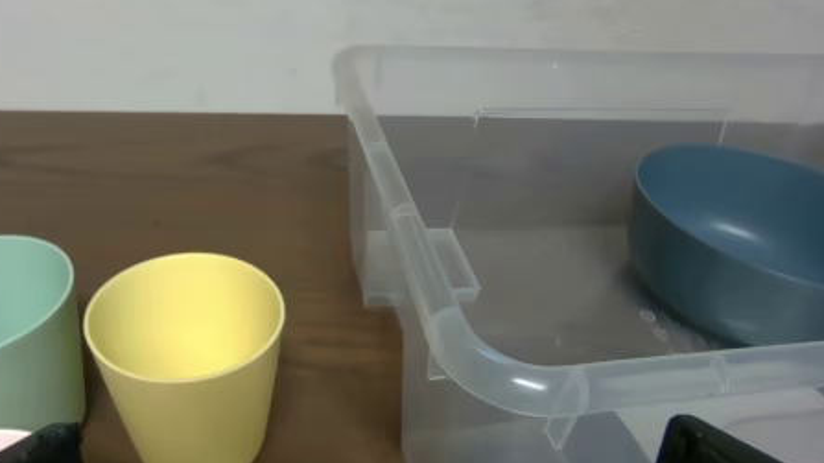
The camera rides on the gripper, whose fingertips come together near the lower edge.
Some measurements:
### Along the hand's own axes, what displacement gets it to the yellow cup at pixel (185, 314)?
left by 79mm / down by 79mm / forward by 159mm

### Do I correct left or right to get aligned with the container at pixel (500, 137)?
right

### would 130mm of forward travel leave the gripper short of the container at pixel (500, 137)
yes

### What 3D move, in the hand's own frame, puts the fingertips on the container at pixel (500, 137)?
right by 94mm / down by 43mm / forward by 320mm

